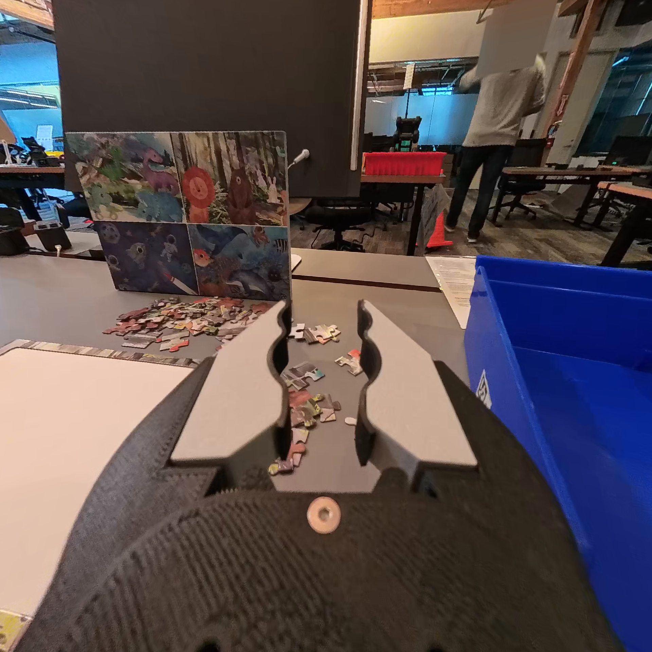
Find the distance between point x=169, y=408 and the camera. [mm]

75

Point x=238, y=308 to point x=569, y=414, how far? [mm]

395

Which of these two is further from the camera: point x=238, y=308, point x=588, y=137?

point x=588, y=137

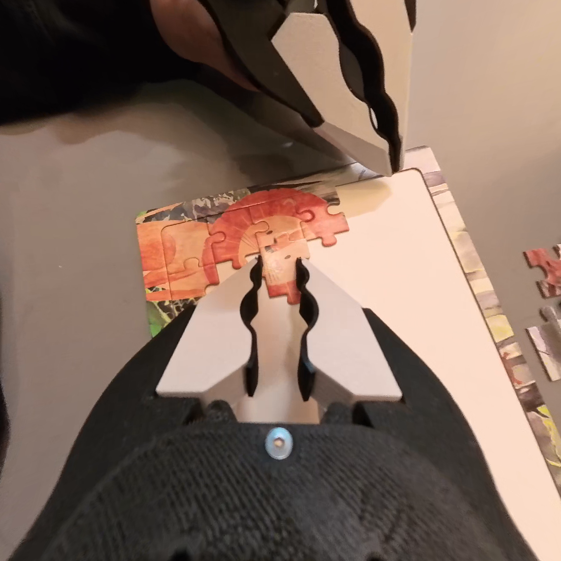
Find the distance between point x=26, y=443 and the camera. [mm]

137

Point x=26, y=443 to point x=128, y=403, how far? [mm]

147

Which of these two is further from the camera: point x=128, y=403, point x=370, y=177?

point x=370, y=177

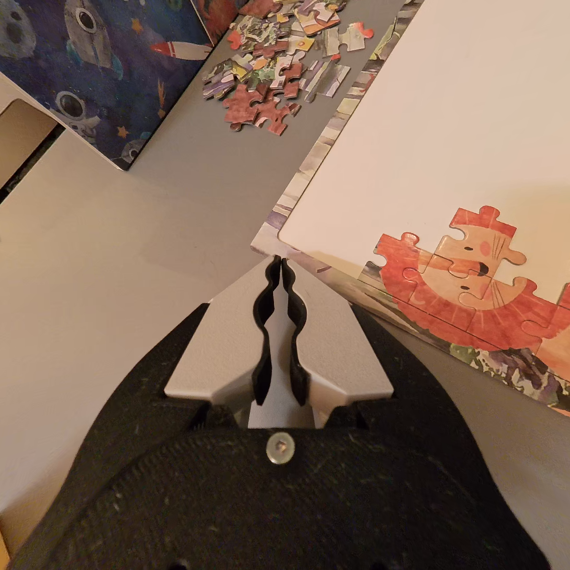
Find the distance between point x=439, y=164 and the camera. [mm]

157

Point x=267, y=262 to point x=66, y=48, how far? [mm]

200

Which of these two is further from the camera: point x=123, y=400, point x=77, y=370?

point x=77, y=370

